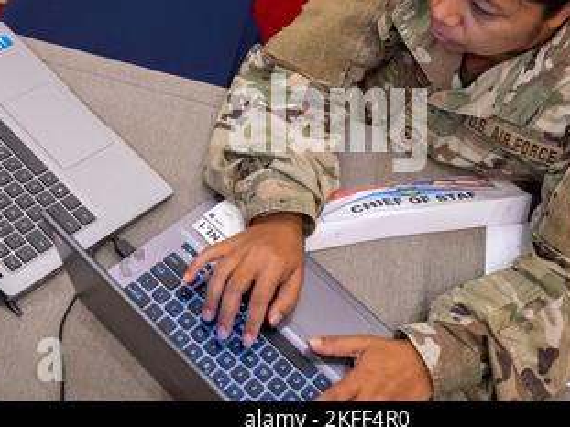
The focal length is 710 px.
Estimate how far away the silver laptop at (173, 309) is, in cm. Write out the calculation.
Opposite edges: (46, 215), (388, 333)
Actual size ≈ 39.7 cm
Apparent size = √((388 - 46)² + (333 - 215)²) = 362 px
Depth = focal length · actual size / apparent size = 710 · 39.7 / 362 = 77.9 cm
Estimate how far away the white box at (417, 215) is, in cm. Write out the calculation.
Opposite edges: (317, 224), (529, 195)
Actual size ≈ 28.1 cm
Apparent size = √((529 - 317)² + (224 - 195)²) = 214 px
Depth = focal length · actual size / apparent size = 710 · 28.1 / 214 = 93.2 cm
